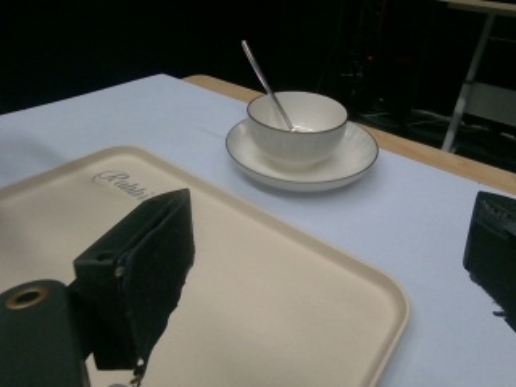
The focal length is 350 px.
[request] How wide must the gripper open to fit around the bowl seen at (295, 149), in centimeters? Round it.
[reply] 10
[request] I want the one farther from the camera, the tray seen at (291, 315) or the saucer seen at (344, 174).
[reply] saucer
